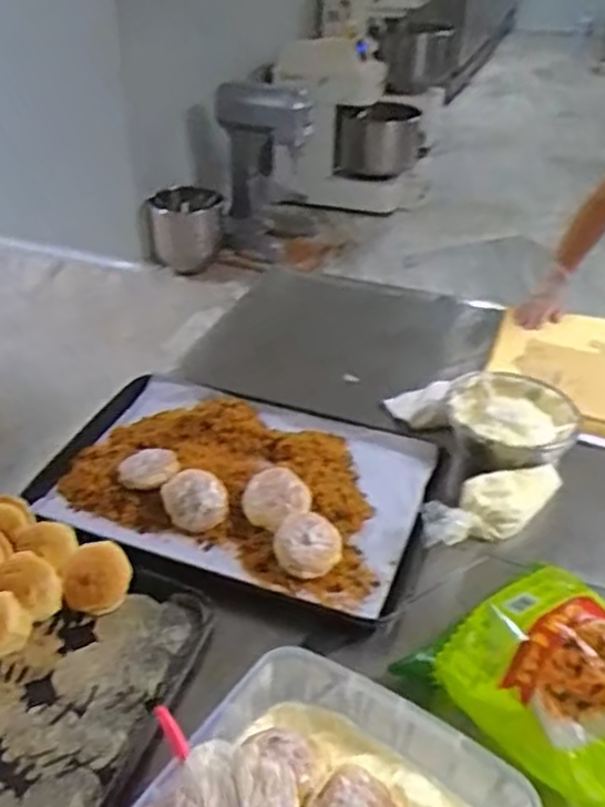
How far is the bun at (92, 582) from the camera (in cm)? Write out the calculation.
Endpoints: (96, 541), (96, 615)
True size ≈ 9.6 cm
Apparent size = 615 − 541 = 74 px
Focal length ≈ 740 px
Distance = focal length × true size / apparent size = 740 × 9.6 / 74 = 96.0 cm
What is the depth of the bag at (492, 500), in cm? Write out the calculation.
Endpoints: (423, 505), (560, 488)
True size ≈ 20.3 cm
Apparent size = √((560 − 423)² + (505 − 488)²) = 138 px
Distance = focal length × true size / apparent size = 740 × 20.3 / 138 = 108.9 cm
